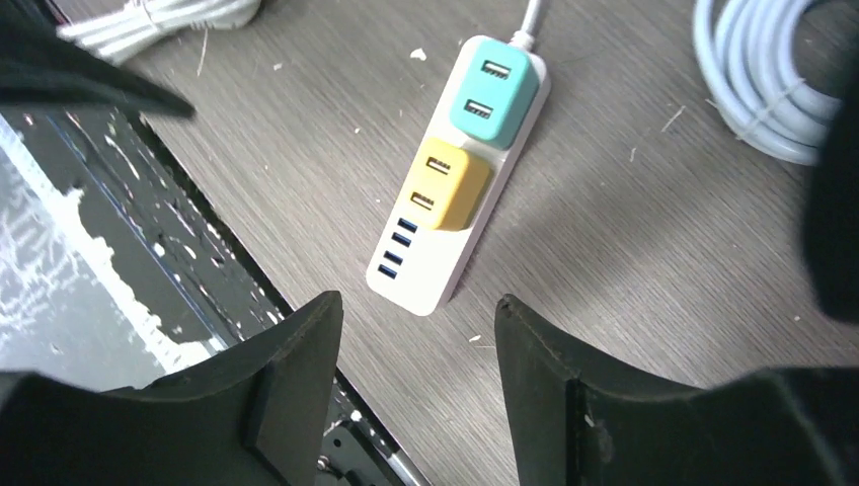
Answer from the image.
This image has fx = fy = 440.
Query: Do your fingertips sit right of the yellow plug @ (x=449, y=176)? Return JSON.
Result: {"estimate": false}
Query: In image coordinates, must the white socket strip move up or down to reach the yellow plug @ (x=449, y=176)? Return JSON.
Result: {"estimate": "up"}
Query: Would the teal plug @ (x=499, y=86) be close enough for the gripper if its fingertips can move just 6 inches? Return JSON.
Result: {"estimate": true}
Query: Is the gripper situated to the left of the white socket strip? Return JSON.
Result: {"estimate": true}
